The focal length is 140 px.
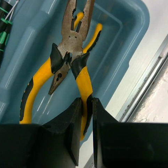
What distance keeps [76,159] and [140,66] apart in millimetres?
253

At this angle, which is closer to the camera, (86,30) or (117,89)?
(86,30)

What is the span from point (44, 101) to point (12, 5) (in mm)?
172

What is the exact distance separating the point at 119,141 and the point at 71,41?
107mm

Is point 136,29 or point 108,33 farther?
point 108,33

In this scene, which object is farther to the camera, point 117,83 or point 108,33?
point 108,33

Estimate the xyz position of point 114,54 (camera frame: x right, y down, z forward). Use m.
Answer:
(0.046, -0.045, 0.204)

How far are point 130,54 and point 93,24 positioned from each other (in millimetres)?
98

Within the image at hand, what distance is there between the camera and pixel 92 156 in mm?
319

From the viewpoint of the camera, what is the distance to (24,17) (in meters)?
0.24

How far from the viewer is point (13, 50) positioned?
246mm

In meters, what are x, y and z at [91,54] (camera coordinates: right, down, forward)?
(0.014, -0.055, 0.260)

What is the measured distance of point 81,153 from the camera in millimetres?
315

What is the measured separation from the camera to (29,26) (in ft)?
0.60

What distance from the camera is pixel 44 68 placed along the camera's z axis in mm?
130

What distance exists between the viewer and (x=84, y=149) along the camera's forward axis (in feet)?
1.03

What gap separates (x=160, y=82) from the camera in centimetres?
30.1
